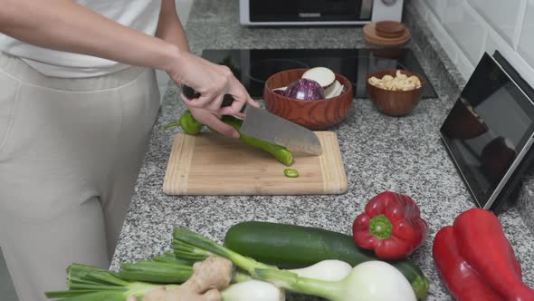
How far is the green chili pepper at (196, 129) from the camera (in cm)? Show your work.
Endpoints: (168, 123), (293, 162)
Actual span ≈ 26.0 cm
Span in pixels = √((293 − 168)² + (162 − 123)²) = 131 px
Focal length ≈ 570 px
Depth = focal length × actual span / span in pixels = 570 × 26.0 / 131 = 113.1 cm
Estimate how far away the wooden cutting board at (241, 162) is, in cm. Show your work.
Endpoints: (166, 167), (344, 165)
Actual span ≈ 32.9 cm
Span in pixels = √((344 − 166)² + (167 − 165)²) = 178 px
Depth = focal length × actual span / span in pixels = 570 × 32.9 / 178 = 105.4 cm
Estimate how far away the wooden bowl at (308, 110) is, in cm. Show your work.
Endpoints: (263, 90), (352, 103)
Actual span ≈ 18.3 cm
Span in pixels = √((352 − 263)² + (103 − 90)²) = 90 px
Depth = focal length × actual span / span in pixels = 570 × 18.3 / 90 = 115.9 cm
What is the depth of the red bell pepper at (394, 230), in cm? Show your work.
Endpoints: (352, 225), (427, 225)
Actual span ≈ 10.7 cm
Span in pixels = 427 − 352 = 75 px
Depth = focal length × actual span / span in pixels = 570 × 10.7 / 75 = 81.3 cm
